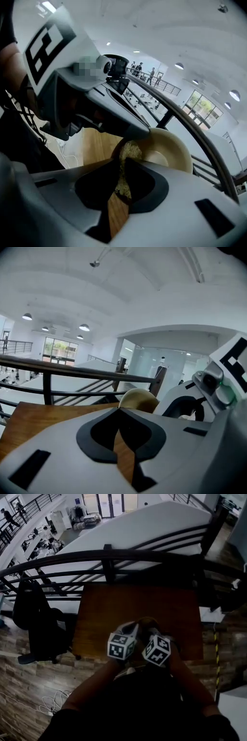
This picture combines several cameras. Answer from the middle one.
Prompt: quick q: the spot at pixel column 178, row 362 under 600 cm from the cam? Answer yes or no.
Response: yes

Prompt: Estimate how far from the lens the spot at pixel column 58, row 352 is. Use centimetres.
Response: 476.9

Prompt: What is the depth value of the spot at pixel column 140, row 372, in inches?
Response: 163.8

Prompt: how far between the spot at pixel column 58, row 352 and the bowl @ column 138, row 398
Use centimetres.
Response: 742.6

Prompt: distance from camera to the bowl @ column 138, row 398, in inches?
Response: 5.7

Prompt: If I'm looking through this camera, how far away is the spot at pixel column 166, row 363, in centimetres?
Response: 310.1

